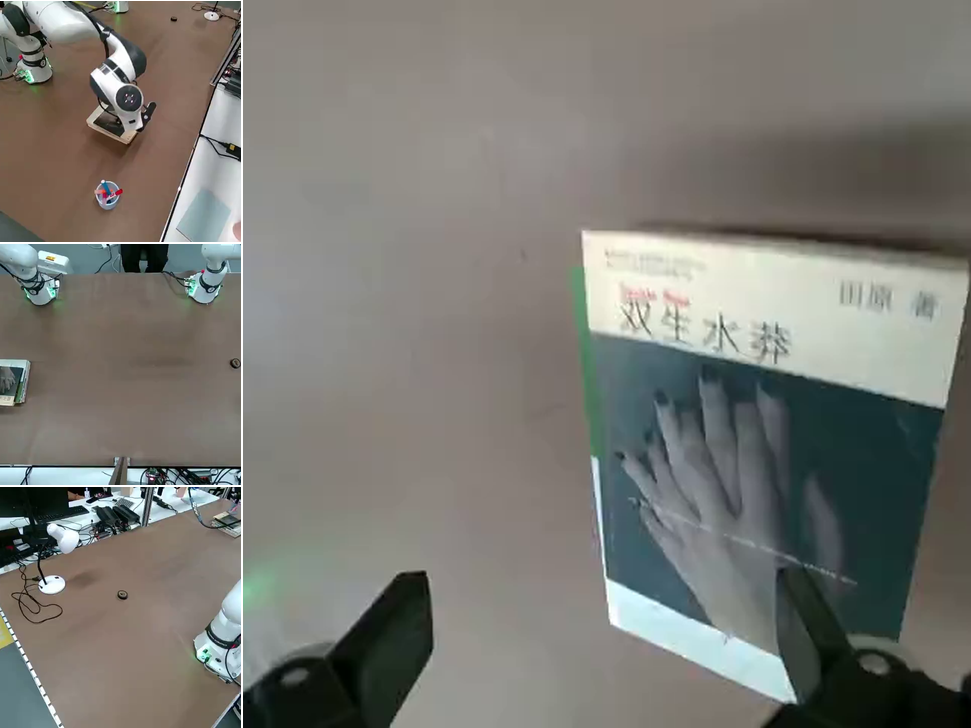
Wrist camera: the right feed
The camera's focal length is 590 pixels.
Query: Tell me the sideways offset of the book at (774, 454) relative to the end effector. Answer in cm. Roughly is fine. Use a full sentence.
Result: The side offset from the fingertips to the book at (774, 454) works out to 7 centimetres to the right.
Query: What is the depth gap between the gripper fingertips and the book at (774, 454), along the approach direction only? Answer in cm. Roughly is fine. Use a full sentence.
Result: The forward distance from the fingertips along the tool axis to the book at (774, 454) is 11 centimetres.
